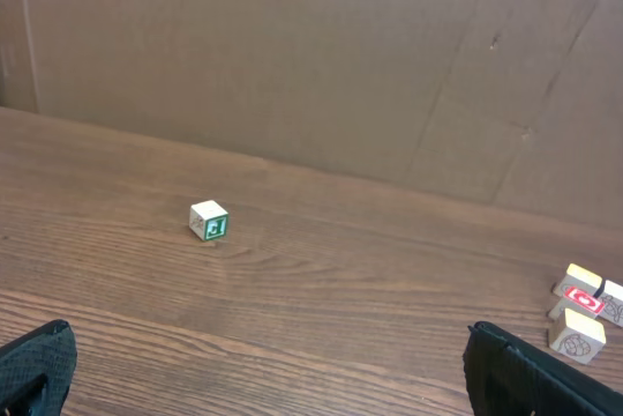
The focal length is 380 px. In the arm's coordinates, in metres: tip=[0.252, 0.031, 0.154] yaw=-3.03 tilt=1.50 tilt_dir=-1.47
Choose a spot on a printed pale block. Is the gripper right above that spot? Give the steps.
Printed pale block: at (577, 301)
Where the gripper would land: below the image
Error right in the image ~ 0.334 m
Error up in the image ~ 0.202 m
Image right, in the arm's axes = (cos(yaw), sin(yaw)) = (cos(-3.03), sin(-3.03)) = (-0.994, -0.111)
Image up, in the arm's axes = (-sin(yaw), cos(yaw)) = (0.111, -0.994)
Move = error right * image right + error up * image up = 0.334 * (-0.994, -0.111) + 0.202 * (0.111, -0.994) = (-0.310, -0.238) m
Target = tip + move = (0.252, 0.031) + (-0.310, -0.238) = (-0.058, -0.207) m
Distance to move = sqrt((-0.310)**2 + (-0.238)**2) = 0.391 m
Lined up (within 0.02 m)? 0.391 >= 0.02, so no
